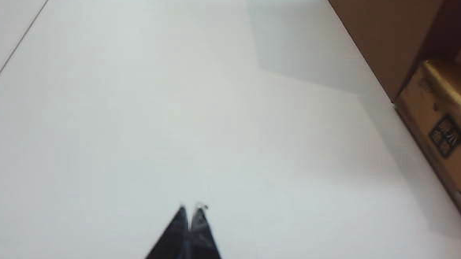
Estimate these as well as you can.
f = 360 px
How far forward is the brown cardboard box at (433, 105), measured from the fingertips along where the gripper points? Approx. 17.6 cm.
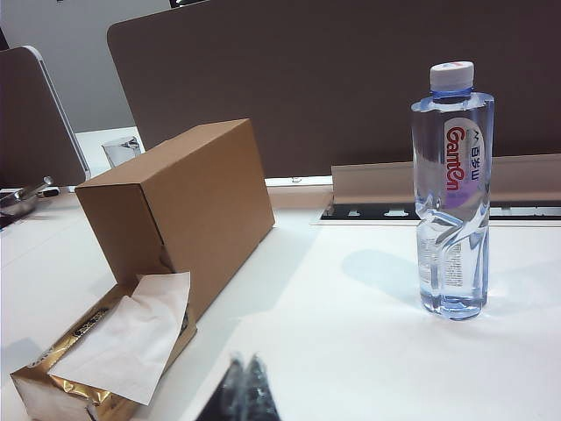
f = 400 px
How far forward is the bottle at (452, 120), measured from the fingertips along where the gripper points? Approx. 23.3 cm.
